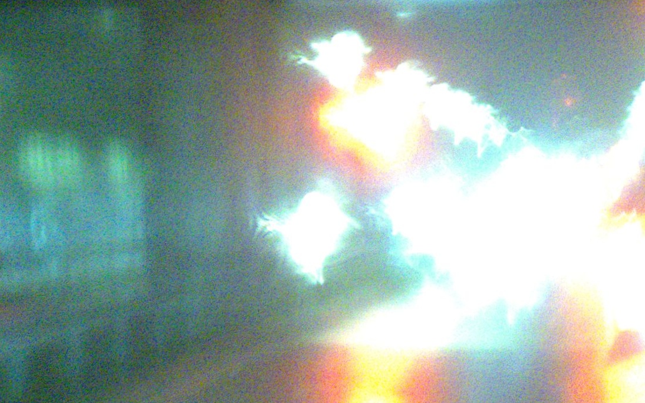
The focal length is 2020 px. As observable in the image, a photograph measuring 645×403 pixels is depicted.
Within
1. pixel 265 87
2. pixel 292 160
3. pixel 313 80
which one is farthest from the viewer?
pixel 313 80

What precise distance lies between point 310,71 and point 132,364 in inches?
650

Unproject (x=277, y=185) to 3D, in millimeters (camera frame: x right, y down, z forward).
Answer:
(-698, -242, 31351)

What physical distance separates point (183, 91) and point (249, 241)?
2.36 m

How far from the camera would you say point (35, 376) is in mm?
15008

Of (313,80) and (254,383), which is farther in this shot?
(313,80)

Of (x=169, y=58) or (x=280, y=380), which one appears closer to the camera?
(x=280, y=380)

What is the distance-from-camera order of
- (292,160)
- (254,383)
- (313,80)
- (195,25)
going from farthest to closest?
1. (313,80)
2. (292,160)
3. (195,25)
4. (254,383)

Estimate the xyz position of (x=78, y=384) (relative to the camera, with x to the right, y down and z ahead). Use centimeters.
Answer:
(-203, 151, 1677)

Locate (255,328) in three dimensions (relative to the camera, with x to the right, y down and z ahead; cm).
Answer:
(-85, 161, 2569)

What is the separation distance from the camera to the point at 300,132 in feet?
111

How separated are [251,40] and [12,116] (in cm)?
4517

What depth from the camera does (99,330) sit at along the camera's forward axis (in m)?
15.6

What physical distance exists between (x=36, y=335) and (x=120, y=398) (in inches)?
94.0

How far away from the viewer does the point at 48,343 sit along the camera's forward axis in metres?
14.0

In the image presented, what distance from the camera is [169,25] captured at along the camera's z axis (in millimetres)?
27930

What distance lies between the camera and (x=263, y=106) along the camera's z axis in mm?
29989

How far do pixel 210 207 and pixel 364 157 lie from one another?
14240 mm

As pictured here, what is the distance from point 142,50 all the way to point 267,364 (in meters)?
8.67

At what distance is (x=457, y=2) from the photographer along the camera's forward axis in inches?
1348

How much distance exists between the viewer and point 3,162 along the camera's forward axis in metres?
73.0

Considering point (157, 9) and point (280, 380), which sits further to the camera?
point (157, 9)

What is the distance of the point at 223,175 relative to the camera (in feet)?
91.5
